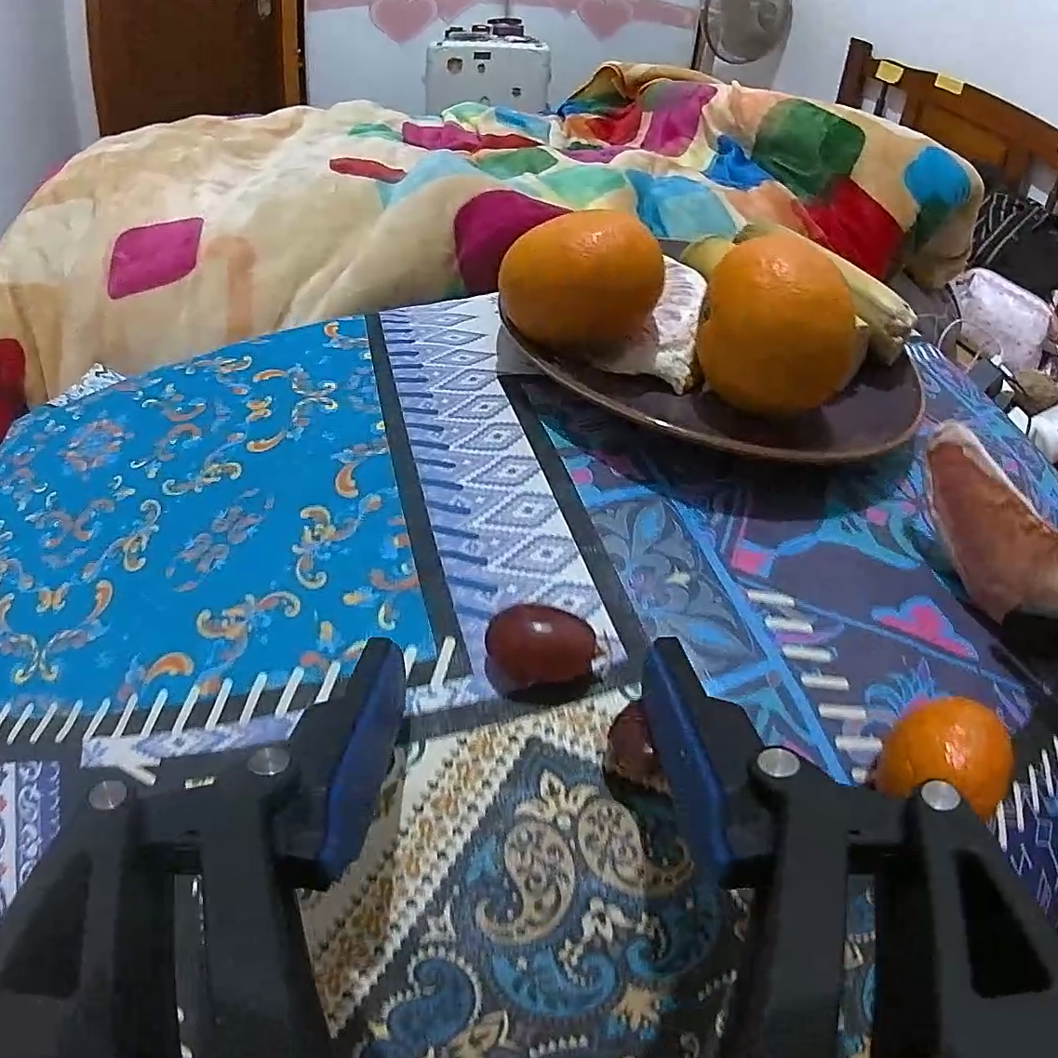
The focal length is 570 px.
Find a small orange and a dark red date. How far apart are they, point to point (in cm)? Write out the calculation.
Small orange: pixel (948, 755), depth ≈ 9.1 cm
Dark red date: pixel (541, 643), depth ≈ 12.9 cm
Difference in the image plane ≈ 9.2 cm
Depth difference = 12.9 - 9.1 = 3.8 cm
Distance = √(difference in the image plane² + depth difference²) = √(9.2² + 3.8²) = 10.0 cm
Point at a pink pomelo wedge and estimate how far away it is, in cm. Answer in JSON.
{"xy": [1018, 531], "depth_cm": 13.4}
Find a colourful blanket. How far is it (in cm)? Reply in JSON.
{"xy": [357, 178], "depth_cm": 46.4}
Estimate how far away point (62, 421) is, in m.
0.20
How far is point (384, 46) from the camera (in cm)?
138.8
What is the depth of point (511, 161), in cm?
57.6
